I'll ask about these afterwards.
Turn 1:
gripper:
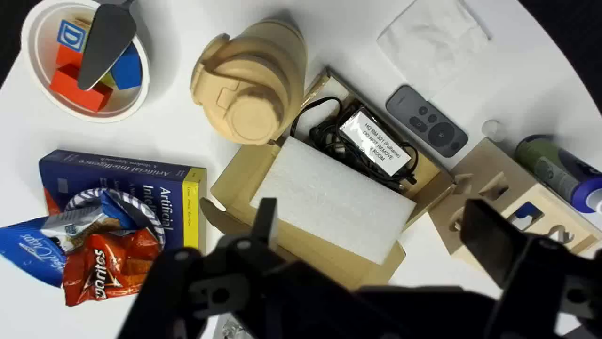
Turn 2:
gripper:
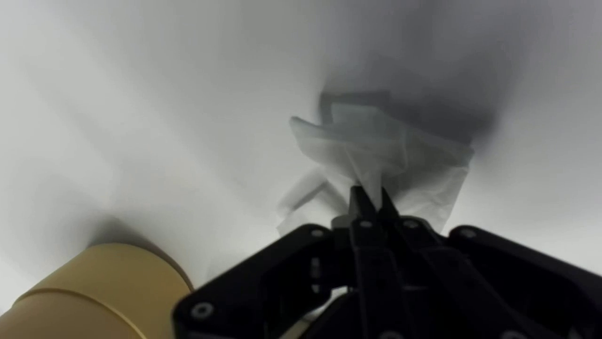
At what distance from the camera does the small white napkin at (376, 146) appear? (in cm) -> Approximately 16.3 centimetres.
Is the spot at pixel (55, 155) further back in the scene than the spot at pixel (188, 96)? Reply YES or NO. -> YES.
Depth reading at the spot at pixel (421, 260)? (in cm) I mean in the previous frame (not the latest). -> Approximately 63.3 centimetres.
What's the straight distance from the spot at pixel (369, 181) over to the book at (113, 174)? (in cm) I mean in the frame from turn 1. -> Approximately 37.7 centimetres.
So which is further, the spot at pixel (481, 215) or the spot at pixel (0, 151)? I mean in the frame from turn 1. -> The spot at pixel (0, 151).
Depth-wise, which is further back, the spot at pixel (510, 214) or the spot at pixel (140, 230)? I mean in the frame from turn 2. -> The spot at pixel (140, 230).
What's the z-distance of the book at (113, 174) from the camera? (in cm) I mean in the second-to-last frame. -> Approximately 51.2 centimetres.
